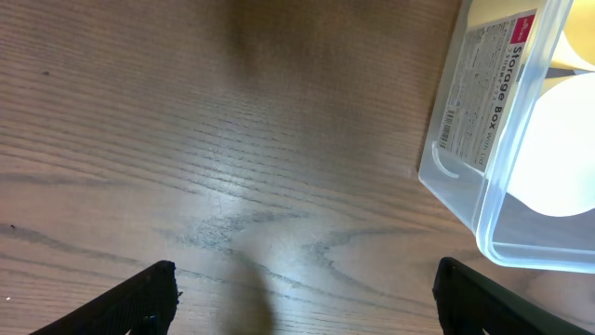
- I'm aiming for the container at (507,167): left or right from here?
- right
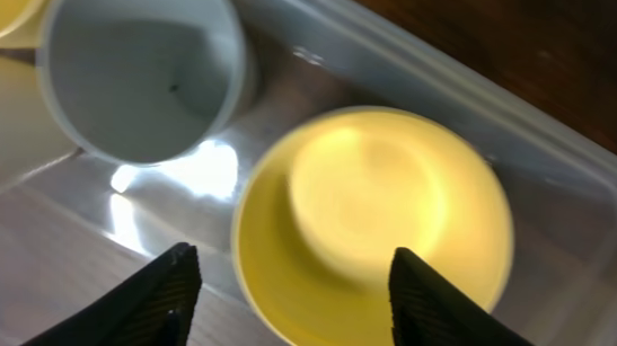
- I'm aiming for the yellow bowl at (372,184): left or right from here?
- right
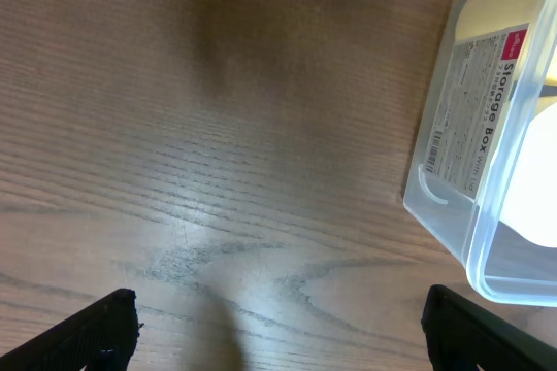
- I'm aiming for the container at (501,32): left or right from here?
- right
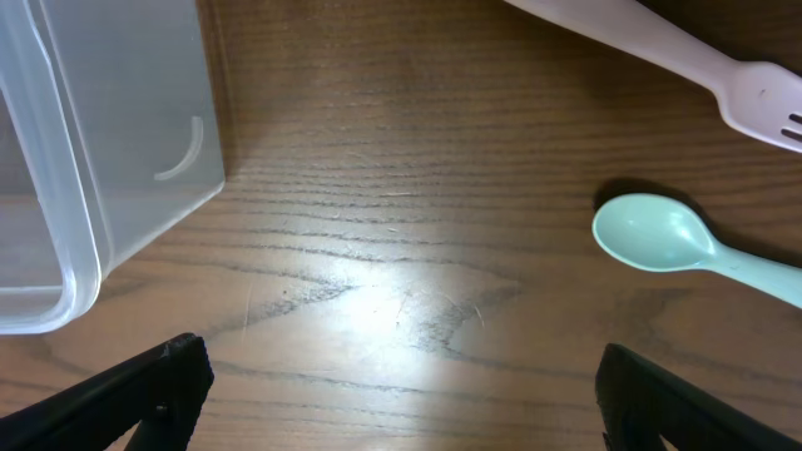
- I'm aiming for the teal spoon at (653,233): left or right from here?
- right
